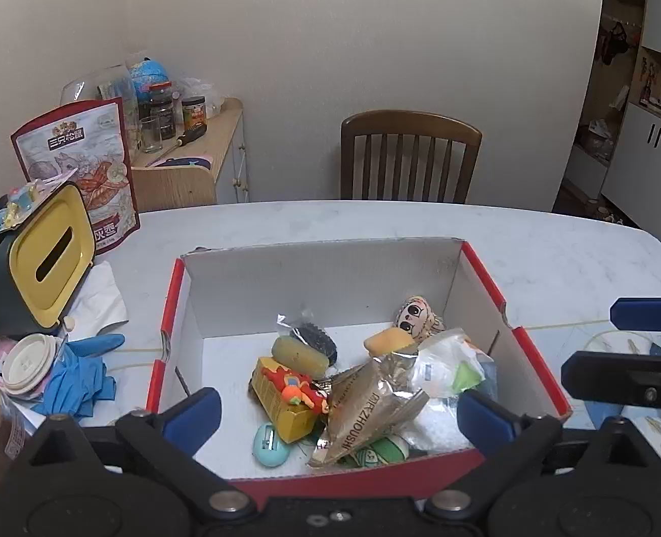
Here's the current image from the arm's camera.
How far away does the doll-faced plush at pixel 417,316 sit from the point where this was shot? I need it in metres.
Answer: 0.38 metres
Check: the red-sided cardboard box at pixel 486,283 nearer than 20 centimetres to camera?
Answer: no
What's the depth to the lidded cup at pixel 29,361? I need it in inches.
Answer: 12 inches
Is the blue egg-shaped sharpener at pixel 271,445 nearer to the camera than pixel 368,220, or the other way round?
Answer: the blue egg-shaped sharpener at pixel 271,445
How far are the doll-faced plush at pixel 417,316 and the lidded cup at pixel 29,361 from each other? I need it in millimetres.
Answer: 436 millimetres
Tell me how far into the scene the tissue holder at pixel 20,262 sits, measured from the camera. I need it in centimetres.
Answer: 31 centimetres
